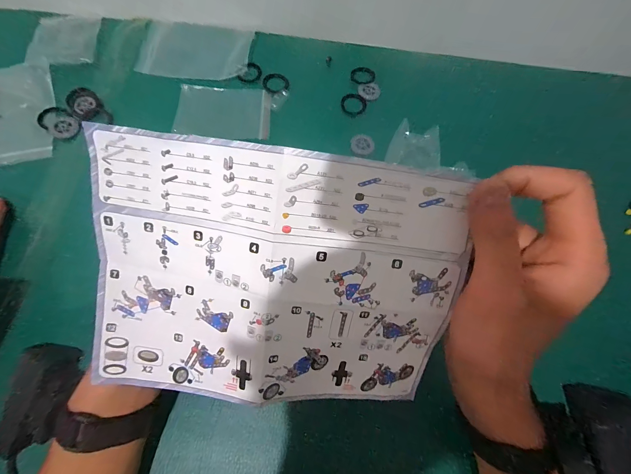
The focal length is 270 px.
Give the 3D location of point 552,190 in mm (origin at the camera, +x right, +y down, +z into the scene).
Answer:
(123, -24, 142)

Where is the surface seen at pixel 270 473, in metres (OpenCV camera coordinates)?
(-0.043, 0.224, 0.260)

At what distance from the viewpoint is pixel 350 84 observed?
16.29 inches

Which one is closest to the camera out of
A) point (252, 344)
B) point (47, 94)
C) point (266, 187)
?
point (266, 187)

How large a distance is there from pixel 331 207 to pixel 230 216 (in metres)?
0.057

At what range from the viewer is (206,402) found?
277mm

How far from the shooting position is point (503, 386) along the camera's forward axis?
16.5cm

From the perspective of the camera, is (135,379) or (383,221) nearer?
(383,221)

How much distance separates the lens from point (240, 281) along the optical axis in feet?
0.531

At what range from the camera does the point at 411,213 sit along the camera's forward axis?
0.514 ft

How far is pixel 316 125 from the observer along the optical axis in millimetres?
387

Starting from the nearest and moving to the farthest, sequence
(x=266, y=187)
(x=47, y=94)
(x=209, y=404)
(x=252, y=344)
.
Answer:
1. (x=266, y=187)
2. (x=252, y=344)
3. (x=209, y=404)
4. (x=47, y=94)

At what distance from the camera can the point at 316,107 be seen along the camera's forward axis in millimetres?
397

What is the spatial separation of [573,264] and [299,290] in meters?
0.143

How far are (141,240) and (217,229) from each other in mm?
52

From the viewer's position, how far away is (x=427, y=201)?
0.155 meters

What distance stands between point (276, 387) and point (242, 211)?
0.122 meters

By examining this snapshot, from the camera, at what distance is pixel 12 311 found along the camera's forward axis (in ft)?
0.956

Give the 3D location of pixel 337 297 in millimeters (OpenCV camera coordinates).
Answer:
(13, 37, 165)

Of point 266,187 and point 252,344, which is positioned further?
point 252,344

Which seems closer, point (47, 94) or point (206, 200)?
point (206, 200)

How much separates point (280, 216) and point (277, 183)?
1.8 cm

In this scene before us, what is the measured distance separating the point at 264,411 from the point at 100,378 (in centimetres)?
15.8
